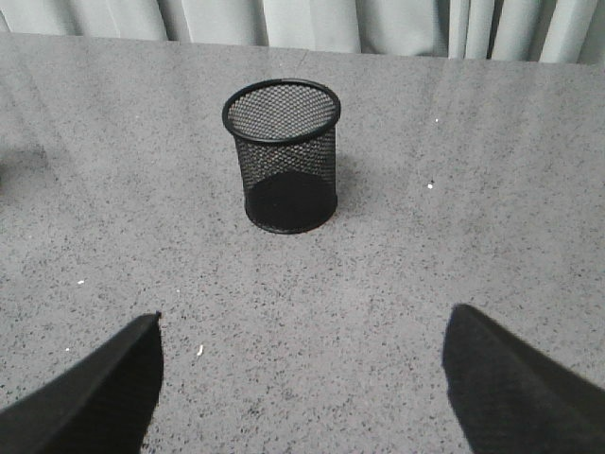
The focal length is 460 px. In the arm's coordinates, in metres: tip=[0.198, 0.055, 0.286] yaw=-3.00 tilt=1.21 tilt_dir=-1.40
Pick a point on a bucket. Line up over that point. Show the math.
Bucket: pixel (284, 156)
Spot straight below the gripper: below the image
Error right in the image ~ -0.019 m
Error up in the image ~ 0.208 m
Image right, in the arm's axes = (cos(yaw), sin(yaw)) = (cos(-3.00), sin(-3.00)) = (-0.990, -0.141)
Image up, in the arm's axes = (-sin(yaw), cos(yaw)) = (0.141, -0.990)
Move = error right * image right + error up * image up = -0.019 * (-0.990, -0.141) + 0.208 * (0.141, -0.990) = (0.048, -0.203) m
Target = tip + move = (0.198, 0.055) + (0.048, -0.203) = (0.246, -0.148) m
Length of the move = sqrt(0.048**2 + (-0.203)**2) = 0.209 m
Lined up already (within 0.02 m)? 0.209 >= 0.02, so no
